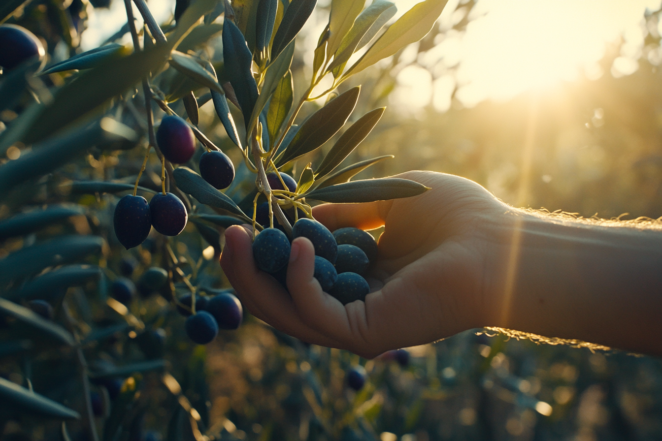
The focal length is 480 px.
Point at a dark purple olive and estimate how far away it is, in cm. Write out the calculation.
Position in the image: (132, 221)
Edge pixels: (130, 247), (134, 196)
Apparent span = √((134 - 130)² + (247 - 196)²) = 51 px
Real span ≈ 2.3 cm
Distance from the camera = focal length × real span / apparent span = 480 × 2.3 / 51 = 21.6 cm
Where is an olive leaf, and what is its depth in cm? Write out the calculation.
Position in the image: (368, 191)
Edge pixels: (306, 195), (427, 187)
Apparent span = √((427 - 306)² + (195 - 187)²) = 121 px
Real span ≈ 5.6 cm
Distance from the camera = focal length × real span / apparent span = 480 × 5.6 / 121 = 22.2 cm
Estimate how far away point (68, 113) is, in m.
0.115
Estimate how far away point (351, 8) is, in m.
0.204
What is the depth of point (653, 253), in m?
0.245
